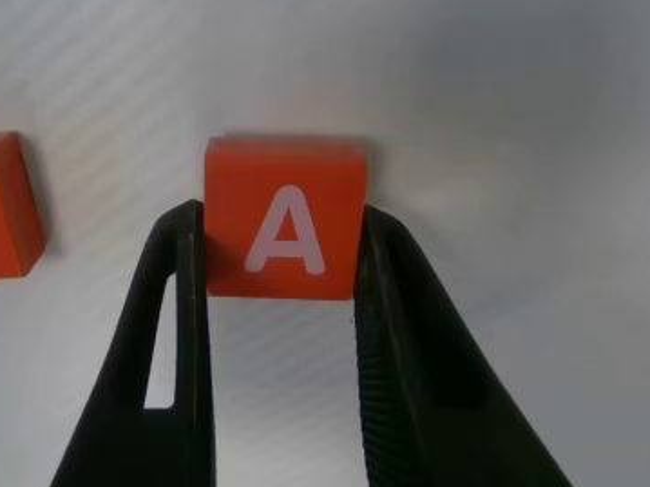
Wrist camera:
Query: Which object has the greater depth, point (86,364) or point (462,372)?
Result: Point (86,364).
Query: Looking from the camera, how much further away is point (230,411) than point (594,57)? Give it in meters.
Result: 0.034 meters.
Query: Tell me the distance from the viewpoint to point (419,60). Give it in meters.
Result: 0.121 meters.
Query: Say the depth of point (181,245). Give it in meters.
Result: 0.104 meters.
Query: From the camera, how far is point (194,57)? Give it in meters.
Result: 0.116 meters.
